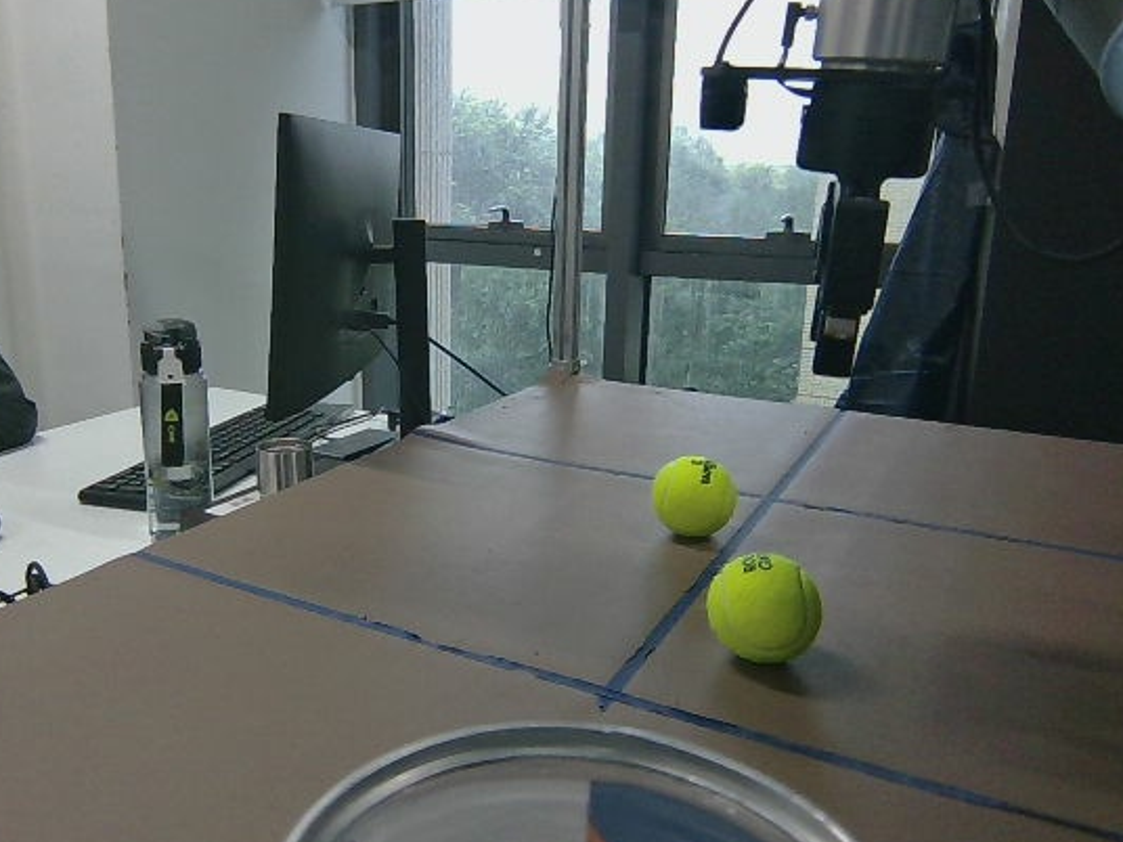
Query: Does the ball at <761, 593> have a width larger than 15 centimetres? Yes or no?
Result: no
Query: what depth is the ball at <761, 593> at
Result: Its depth is about 579 millimetres.
